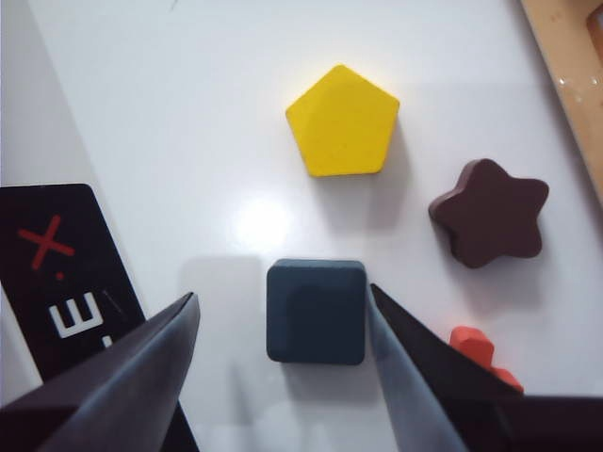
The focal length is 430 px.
Query: Scanning this photo from bottom to top, which of the yellow pentagon or the brown star do you reach last?
Result: the yellow pentagon
Query: Looking at this photo, which side of the brown star holds the cube at pixel (x=317, y=312), left or right?
Result: left
Query: Leave the leftmost of the two items and take the other. Which one gets taken, the brown star or the cube at pixel (x=317, y=312)?
Result: the brown star
